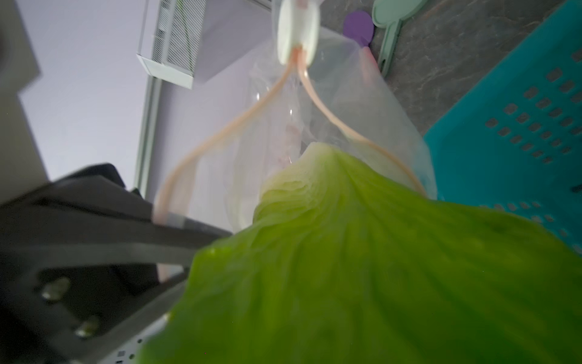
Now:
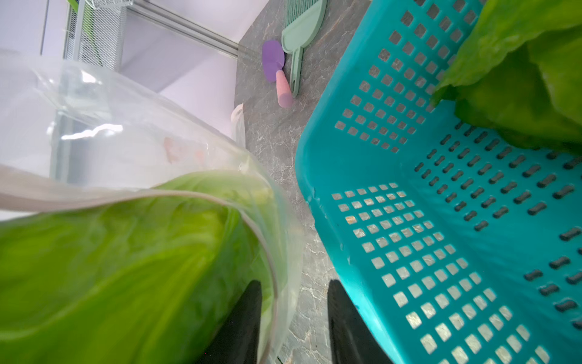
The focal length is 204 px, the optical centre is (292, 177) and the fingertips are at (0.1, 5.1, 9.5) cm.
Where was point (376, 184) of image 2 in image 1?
[516, 200]
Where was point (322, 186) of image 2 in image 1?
[450, 192]
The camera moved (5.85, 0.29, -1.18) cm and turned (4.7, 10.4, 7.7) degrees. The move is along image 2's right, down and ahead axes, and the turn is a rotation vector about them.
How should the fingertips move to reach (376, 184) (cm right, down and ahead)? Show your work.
Match in image 1: (516, 200)
Lens distortion: small
Without the rotation = (516, 200) rotated by (-4.7, -10.4, -7.7) degrees = (450, 189)
Shift in x = 450 - 376 = 74 px
Pixels from centre = 450 - 292 = 158 px
Depth = (focal length × move right - pixels from centre × move ahead) / shift = (204 × 5.85 - 158 × (-1.18)) / 74 = (1193.4 - (-186.44)) / 74 = 1379.84 / 74 = 18.6 cm
Right of the camera = (x - centre x) × depth / focal length = (376 - 292) × 18.6 / 204 = 7.7 cm
Down from the camera = (y - centre y) × depth / focal length = (184 - 177) × 18.6 / 204 = 0.6 cm
Offset = (right, down, depth) - fingertips = (7.7, 0.6, 18.6) - (0.1, 5.1, 9.5) = (7.6, -4.5, 9.1) cm
Between the fingers? no
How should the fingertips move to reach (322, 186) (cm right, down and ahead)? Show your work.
Match in image 1: (450, 192)
Lens distortion: small
Without the rotation = (450, 192) rotated by (-4.7, -10.4, -7.7) degrees = (400, 190)
Shift in x = 400 - 322 = 78 px
Pixels from centre = 400 - 292 = 108 px
Depth = (focal length × move right - pixels from centre × move ahead) / shift = (204 × 5.85 - 108 × (-1.18)) / 78 = (1193.4 - (-127.44)) / 78 = 1320.84 / 78 = 16.9 cm
Right of the camera = (x - centre x) × depth / focal length = (322 - 292) × 16.9 / 204 = 2.5 cm
Down from the camera = (y - centre y) × depth / focal length = (186 - 177) × 16.9 / 204 = 0.7 cm
Offset = (right, down, depth) - fingertips = (2.5, 0.7, 16.9) - (0.1, 5.1, 9.5) = (2.4, -4.4, 7.4) cm
Between the fingers? no
